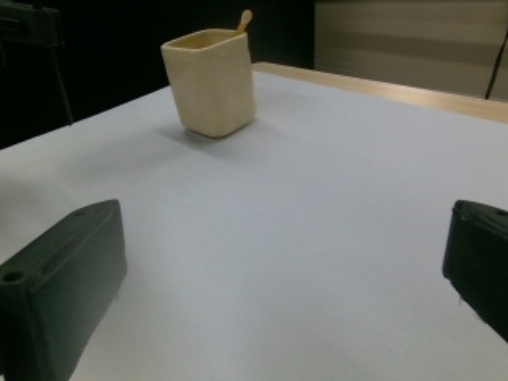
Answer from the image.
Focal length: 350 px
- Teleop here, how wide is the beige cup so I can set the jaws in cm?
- ~9.8 cm
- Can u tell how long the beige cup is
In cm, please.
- ~13.9 cm
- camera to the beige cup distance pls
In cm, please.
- ~36.6 cm
